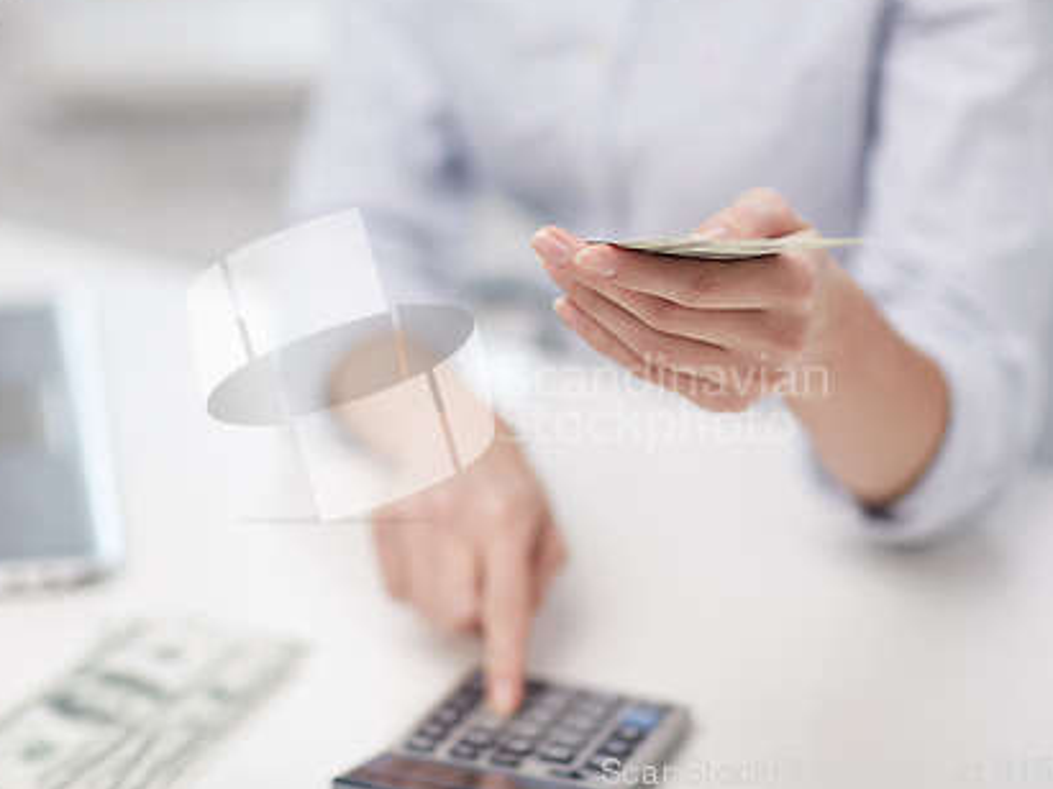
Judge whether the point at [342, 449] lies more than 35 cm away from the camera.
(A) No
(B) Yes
B
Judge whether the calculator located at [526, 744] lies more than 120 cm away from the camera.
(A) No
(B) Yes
A
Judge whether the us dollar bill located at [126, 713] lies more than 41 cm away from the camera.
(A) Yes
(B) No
A
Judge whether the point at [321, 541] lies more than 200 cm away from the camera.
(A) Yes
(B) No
B
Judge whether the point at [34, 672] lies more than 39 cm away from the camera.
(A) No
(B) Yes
B
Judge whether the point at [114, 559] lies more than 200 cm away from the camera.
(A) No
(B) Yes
A
